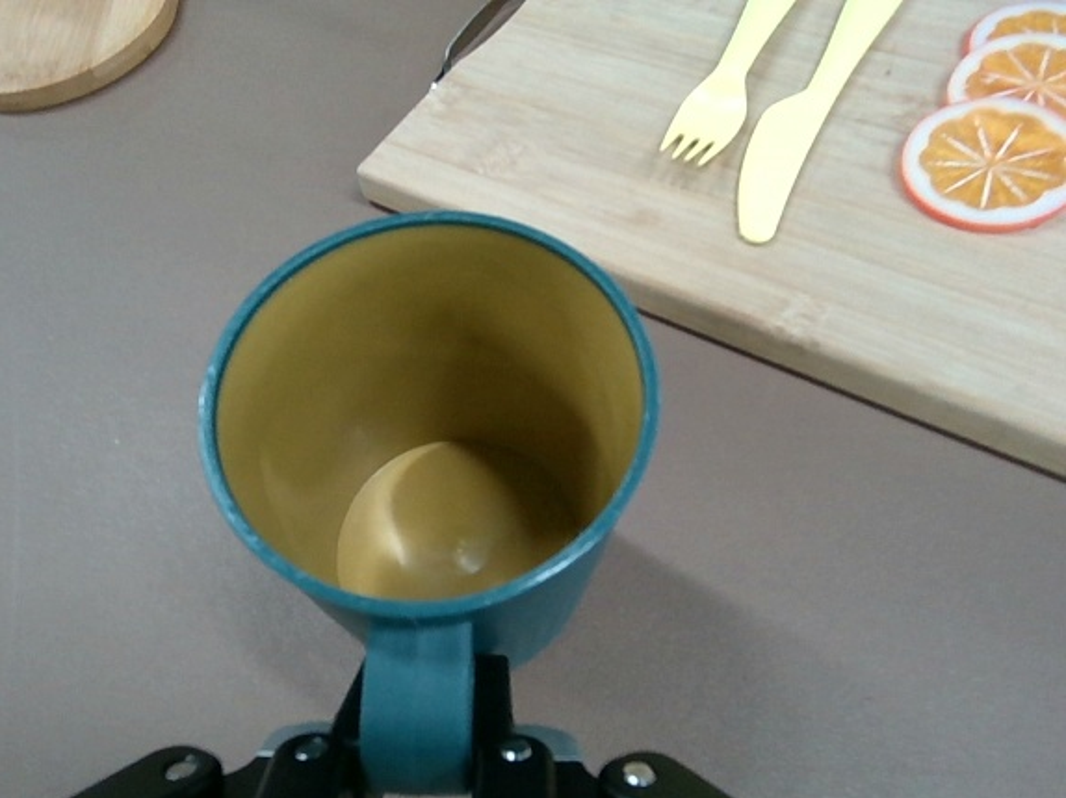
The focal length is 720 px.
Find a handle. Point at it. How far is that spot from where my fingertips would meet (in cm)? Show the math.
Where the fingertips would meet: pixel (432, 725), depth ≈ 16.4 cm
Handle: pixel (420, 667), depth ≈ 12.0 cm
Ahead = object depth - fingertip depth = 12.0 - 16.4 = -4.4 cm
Right of the fingertips ≈ 0.1 cm
Down from the fingertips ≈ -2.7 cm
Total distance = √(ahead² + right² + down²) = √((-4.4)² + 0.1² + (-2.7)²) = 5.2 cm
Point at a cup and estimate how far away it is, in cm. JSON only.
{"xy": [428, 399], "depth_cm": 19.1}
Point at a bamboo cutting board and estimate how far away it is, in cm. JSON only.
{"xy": [12, 54], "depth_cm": 39.4}
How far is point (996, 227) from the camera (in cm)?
24.3
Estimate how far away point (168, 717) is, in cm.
21.9
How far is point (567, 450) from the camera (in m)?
0.193
